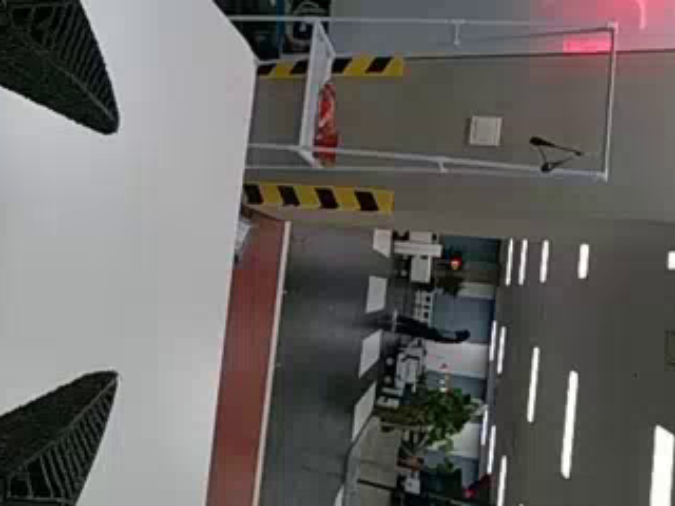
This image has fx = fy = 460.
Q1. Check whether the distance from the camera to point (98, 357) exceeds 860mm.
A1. no

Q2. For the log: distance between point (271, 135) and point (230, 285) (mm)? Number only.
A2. 841

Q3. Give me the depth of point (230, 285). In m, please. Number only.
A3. 2.479

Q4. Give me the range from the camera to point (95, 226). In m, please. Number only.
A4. 0.344

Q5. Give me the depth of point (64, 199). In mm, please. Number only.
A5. 312

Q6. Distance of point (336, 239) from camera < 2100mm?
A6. no

